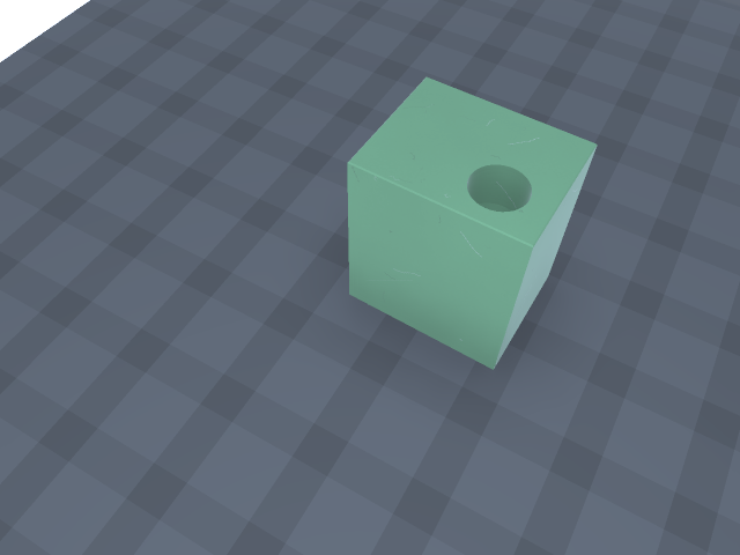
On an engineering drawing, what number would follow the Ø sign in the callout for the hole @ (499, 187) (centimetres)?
2.2 cm.
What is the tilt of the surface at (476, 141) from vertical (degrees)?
90 degrees.
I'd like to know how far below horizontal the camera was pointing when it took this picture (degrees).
54 degrees.
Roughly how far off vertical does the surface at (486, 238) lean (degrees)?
0 degrees.
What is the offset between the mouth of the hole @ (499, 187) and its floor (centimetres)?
2.0 cm.
